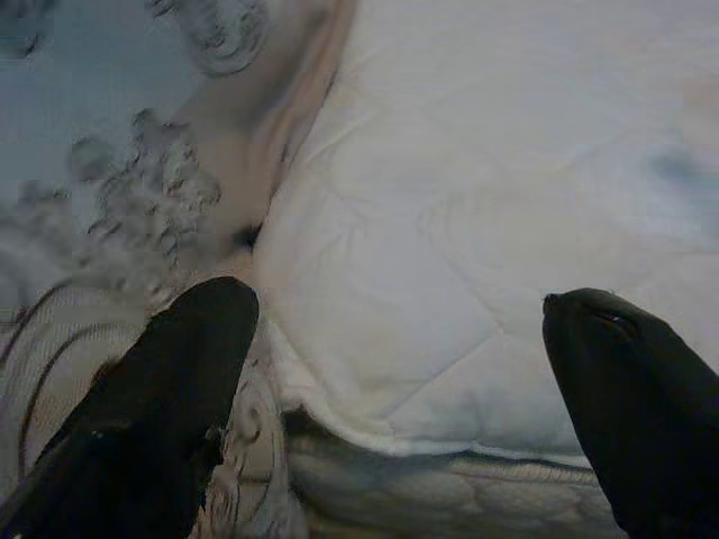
A string stretched from the spot at pixel x=648, y=393 to the spot at pixel x=291, y=218 would measure 27.4 centimeters.
Seen from the camera, the spot at pixel x=291, y=218 lies further off than the spot at pixel x=648, y=393 by about 25.3 centimeters.
Between the spot at pixel x=693, y=96 and the spot at pixel x=453, y=54, the one that comes first in depth is the spot at pixel x=693, y=96.
Of the spot at pixel x=356, y=311 and the spot at pixel x=598, y=366, the more remote from the camera is the spot at pixel x=356, y=311.
The spot at pixel x=397, y=455 lies at roughly 25.4 centimeters from the camera.
